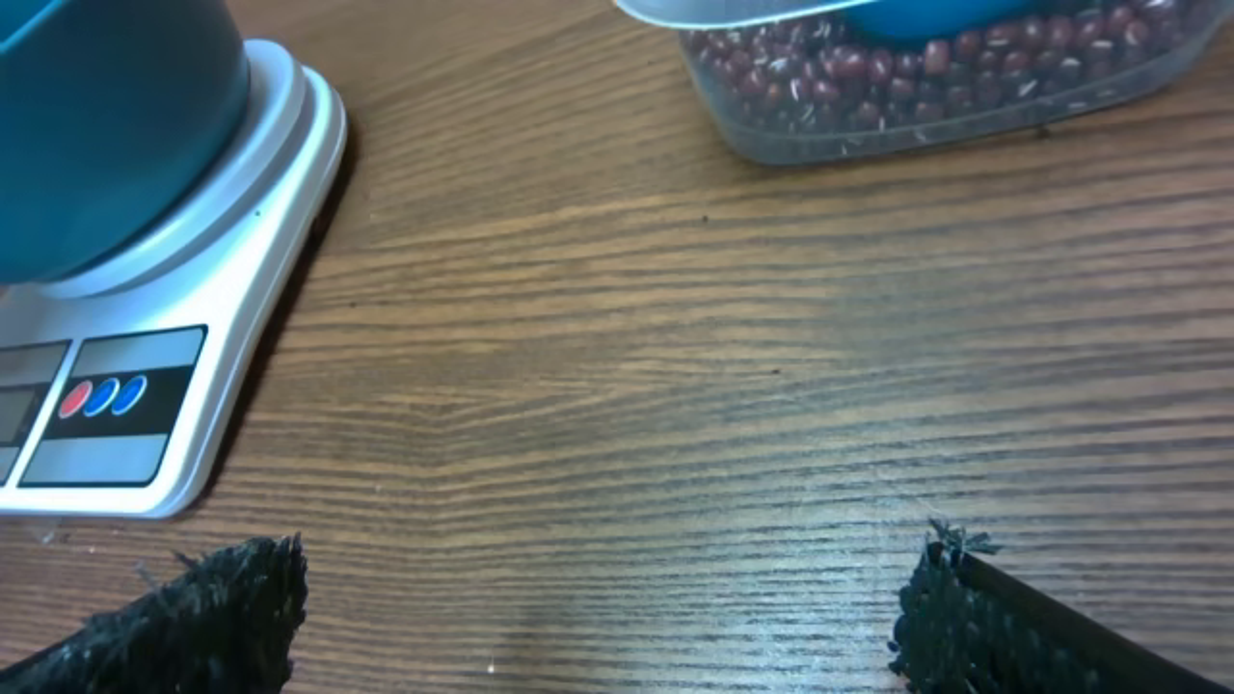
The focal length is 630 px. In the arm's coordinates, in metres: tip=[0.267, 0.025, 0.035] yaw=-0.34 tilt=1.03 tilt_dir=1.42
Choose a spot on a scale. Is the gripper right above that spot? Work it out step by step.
Scale: at (130, 336)
Going straight down, the gripper lands at: (680, 623)
Error right in the picture ~ -0.196 m
Error up in the picture ~ 0.100 m
Picture right, in the arm's axes = (cos(yaw), sin(yaw)) = (cos(-0.34), sin(-0.34)) = (0.943, -0.333)
Picture up, in the arm's axes = (-sin(yaw), cos(yaw)) = (0.333, 0.943)
Move = error right * picture right + error up * picture up = -0.196 * (0.943, -0.333) + 0.100 * (0.333, 0.943) = (-0.152, 0.160) m
New position = tip + move = (0.267, 0.025) + (-0.152, 0.160) = (0.115, 0.185) m
Length of the move = sqrt((-0.152)**2 + 0.160**2) = 0.221 m
Lined up (within 0.02 m)? 0.221 >= 0.02, so no
